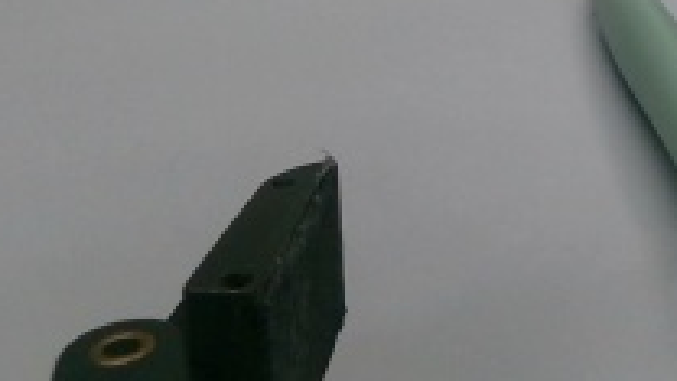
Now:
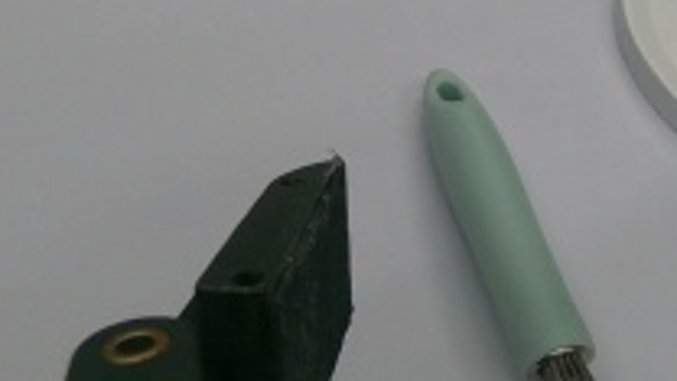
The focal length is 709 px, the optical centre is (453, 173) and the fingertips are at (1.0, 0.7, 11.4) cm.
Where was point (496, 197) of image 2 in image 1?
out of view
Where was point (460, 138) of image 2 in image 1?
[636, 20]
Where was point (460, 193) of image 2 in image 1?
[639, 67]
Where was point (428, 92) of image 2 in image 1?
out of view
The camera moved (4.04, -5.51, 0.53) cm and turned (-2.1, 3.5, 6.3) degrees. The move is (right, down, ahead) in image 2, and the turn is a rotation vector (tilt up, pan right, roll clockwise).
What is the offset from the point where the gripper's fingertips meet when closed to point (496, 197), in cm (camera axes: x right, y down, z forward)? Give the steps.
Same point in image 1: out of view, so can't triangulate
Estimated depth ≈ 21.9 cm
Right of the camera = (x - centre x) · depth / focal length = (496 - 453) · 21.9 / 709 = 1.3 cm
Down from the camera = (y - centre y) · depth / focal length = (197 - 173) · 21.9 / 709 = 0.7 cm
Offset = (right, down, depth) - fingertips = (1.3, 0.7, 21.9) - (1.0, 0.7, 11.4) = (0.3, 0.0, 10.5) cm
If I closed now, would that point be between the fingertips? no
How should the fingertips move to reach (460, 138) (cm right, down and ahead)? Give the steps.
Same point in image 1: (636, 20)
Lens distortion: small
Corrected for the turn = (636, 20) rotated by (2.1, -3.5, -6.3) degrees = (573, -22)
Shift in y = -22 - 138 = -160 px
Pixels from centre = -22 - 173 = -195 px
Depth = (focal length · move down - pixels from centre · move ahead) / shift = (709 · (-5.51) - (-195) · 0.53) / (-160) = (-3906.59 - (-103.35)) / (-160) = -3803.24 / (-160) = 23.8 cm
Right of the camera = (x - centre x) · depth / focal length = (460 - 453) · 23.8 / 709 = 0.2 cm
Down from the camera = (y - centre y) · depth / focal length = (138 - 173) · 23.8 / 709 = -1.2 cm
Offset = (right, down, depth) - fingertips = (0.2, -1.2, 23.8) - (1.0, 0.7, 11.4) = (-0.8, -1.9, 12.4) cm
If I closed now, would that point be between the fingertips? no
